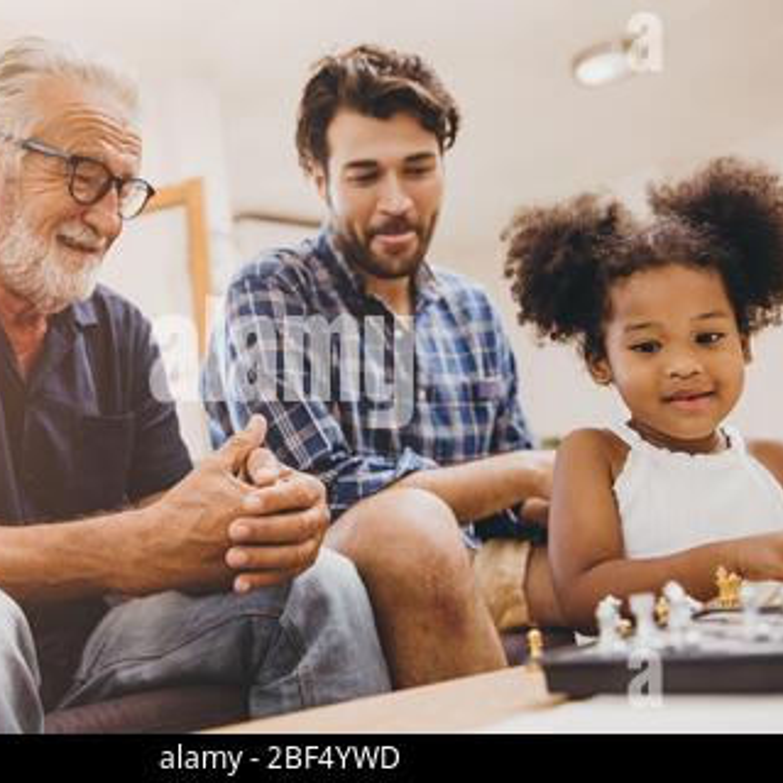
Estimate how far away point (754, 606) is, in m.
0.546
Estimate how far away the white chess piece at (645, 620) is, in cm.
53.7
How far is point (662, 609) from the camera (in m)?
0.758
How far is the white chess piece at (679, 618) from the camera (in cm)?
55.3
